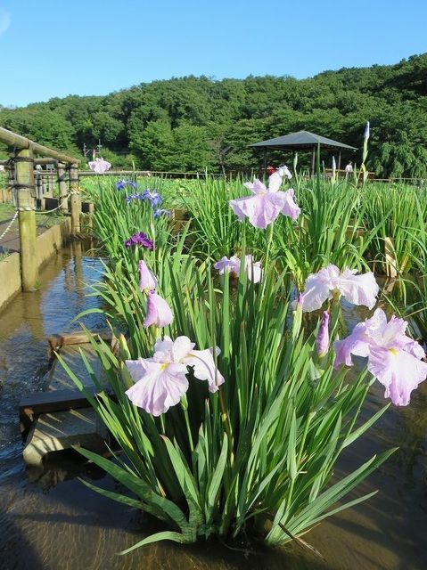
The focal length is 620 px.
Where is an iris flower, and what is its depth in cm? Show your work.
Location: (170, 374)
Edges: (127, 394), (218, 351)
Size in pixels = √((218 − 127)² + (394 − 351)²) = 101 px
True size ≈ 15.0 cm
Distance = focal length × true size / size in pixels = 620 × 15.0 / 101 = 92.1 cm
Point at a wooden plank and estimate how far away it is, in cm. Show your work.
Location: (52, 403)
Edges: (19, 410), (95, 393)
Size in pixels = √((95 − 19)² + (410 − 393)²) = 78 px
True size ≈ 17.1 cm
Distance = focal length × true size / size in pixels = 620 × 17.1 / 78 = 135.9 cm
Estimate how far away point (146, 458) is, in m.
1.034
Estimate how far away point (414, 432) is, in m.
1.427
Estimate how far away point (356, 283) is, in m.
0.994
